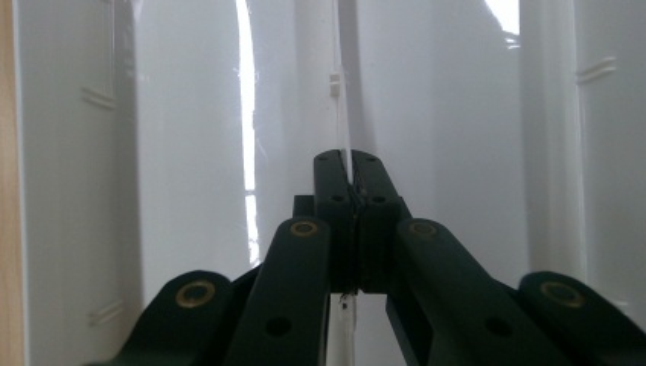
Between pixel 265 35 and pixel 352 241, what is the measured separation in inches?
5.32

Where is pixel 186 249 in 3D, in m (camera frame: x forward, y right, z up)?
(0.180, -0.075, -0.036)

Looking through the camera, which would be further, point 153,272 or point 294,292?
point 153,272

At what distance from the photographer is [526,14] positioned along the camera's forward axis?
0.560 feet

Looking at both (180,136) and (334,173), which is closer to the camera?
(334,173)

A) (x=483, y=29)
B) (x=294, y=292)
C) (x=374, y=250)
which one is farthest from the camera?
(x=483, y=29)

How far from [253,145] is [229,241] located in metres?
0.053

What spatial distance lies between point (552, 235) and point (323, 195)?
145 mm

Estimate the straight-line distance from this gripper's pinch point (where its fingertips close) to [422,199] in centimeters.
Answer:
7.4

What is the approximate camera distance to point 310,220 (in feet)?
0.277

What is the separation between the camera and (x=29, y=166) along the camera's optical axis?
0.402 ft

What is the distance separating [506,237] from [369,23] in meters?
0.132

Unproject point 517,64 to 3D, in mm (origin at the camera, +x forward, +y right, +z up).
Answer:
(170, 101, 61)

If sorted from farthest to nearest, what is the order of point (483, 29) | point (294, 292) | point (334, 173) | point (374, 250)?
point (483, 29)
point (334, 173)
point (374, 250)
point (294, 292)

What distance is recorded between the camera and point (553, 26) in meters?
0.170

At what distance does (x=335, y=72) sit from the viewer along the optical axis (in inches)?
6.79

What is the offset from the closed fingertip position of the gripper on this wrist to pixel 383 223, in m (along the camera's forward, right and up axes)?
(-0.025, 0.006, -0.009)

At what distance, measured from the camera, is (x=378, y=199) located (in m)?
0.089

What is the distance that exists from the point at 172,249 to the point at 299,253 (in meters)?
0.135

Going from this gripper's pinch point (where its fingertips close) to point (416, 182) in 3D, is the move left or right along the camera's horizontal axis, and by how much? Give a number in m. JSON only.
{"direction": "right", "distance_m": 0.039}

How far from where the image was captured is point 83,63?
0.161m

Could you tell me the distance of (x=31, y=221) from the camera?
0.122 meters

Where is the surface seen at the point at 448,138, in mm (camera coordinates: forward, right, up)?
(171, 65, 24)

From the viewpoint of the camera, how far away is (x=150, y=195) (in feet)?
0.596

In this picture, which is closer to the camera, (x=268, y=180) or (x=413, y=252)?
(x=413, y=252)

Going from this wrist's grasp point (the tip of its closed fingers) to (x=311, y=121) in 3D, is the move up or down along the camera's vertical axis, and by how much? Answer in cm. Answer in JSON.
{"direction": "up", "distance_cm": 3.5}

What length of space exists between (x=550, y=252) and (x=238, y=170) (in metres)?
0.169
